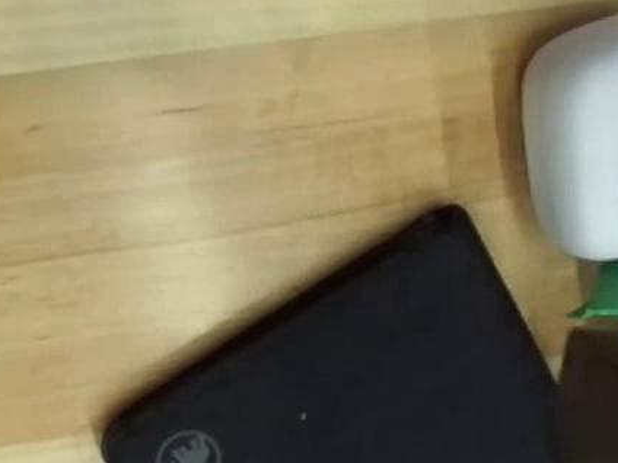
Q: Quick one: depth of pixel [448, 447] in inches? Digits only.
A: 12.5
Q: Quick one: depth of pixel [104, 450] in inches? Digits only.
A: 11.4
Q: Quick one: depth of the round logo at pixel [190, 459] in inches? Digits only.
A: 11.6
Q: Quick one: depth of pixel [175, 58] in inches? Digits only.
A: 10.5
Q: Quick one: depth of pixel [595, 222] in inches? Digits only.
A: 11.6
